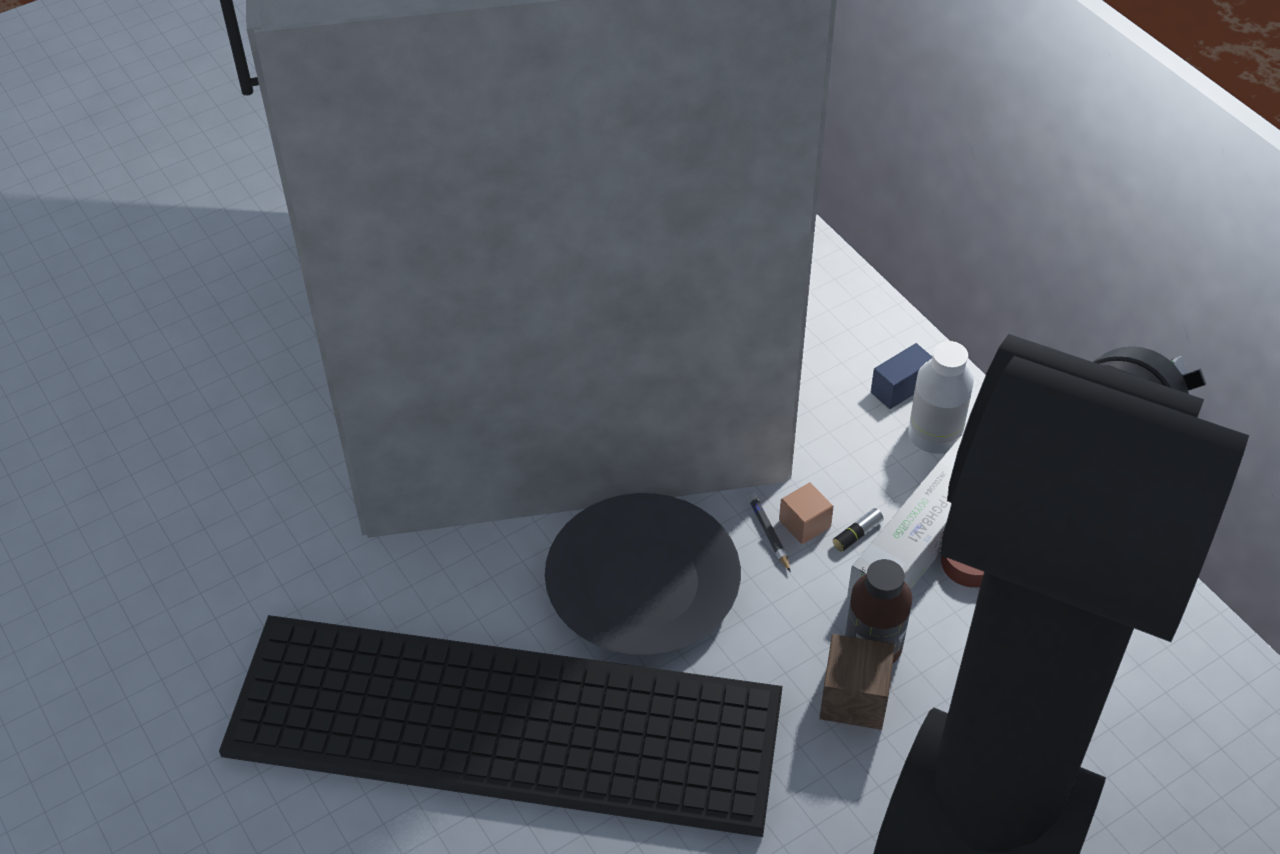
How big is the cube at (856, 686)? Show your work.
Actual span ≈ 6.9 cm
Opposite edges: (851, 724), (864, 639)
Span in the image = √((864 − 851)² + (724 − 639)²) = 86 px
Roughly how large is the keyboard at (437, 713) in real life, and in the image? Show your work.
Actual span ≈ 43.0 cm
Opposite edges: (243, 686), (772, 761)
Span in the image = √((772 − 243)² + (761 − 686)²) = 534 px
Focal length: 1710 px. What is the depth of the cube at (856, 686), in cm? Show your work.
Distance from the camera = focal length × actual span / span in the image = 1710 × 6.9 / 86 = 137.2 cm
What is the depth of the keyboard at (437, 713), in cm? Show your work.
Distance from the camera = focal length × actual span / span in the image = 1710 × 43.0 / 534 = 137.7 cm
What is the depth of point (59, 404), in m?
1.601
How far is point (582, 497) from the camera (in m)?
1.504
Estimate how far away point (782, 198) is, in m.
1.265
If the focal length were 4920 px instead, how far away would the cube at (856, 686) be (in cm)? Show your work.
Distance from the camera = focal length × actual span / span in the image = 4920 × 6.9 / 86 = 394.7 cm
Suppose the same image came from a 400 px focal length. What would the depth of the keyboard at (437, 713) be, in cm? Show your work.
Distance from the camera = focal length × actual span / span in the image = 400 × 43.0 / 534 = 32.2 cm
